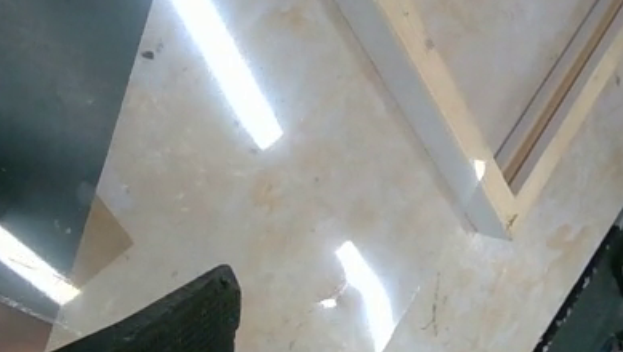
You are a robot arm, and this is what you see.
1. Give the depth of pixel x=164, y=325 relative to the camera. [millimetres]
113 millimetres
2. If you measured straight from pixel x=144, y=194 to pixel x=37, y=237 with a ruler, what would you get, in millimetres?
33 millimetres
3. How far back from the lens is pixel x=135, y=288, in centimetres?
22.6 centimetres
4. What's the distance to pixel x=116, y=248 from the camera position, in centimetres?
21.6 centimetres
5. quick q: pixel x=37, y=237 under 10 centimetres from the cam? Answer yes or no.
no
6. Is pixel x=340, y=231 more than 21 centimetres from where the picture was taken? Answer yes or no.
yes
